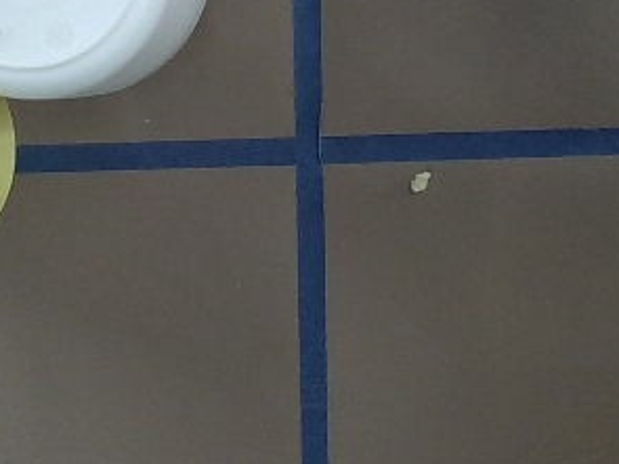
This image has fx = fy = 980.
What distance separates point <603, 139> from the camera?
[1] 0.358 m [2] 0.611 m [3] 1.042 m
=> [1] 0.358 m
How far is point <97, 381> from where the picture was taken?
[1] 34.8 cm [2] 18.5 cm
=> [1] 34.8 cm
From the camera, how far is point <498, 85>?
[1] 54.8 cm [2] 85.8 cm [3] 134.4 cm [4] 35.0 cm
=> [4] 35.0 cm
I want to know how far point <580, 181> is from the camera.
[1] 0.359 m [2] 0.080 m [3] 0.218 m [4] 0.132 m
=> [1] 0.359 m
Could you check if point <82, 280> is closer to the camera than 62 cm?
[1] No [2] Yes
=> [2] Yes
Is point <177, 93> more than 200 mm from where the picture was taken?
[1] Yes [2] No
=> [1] Yes
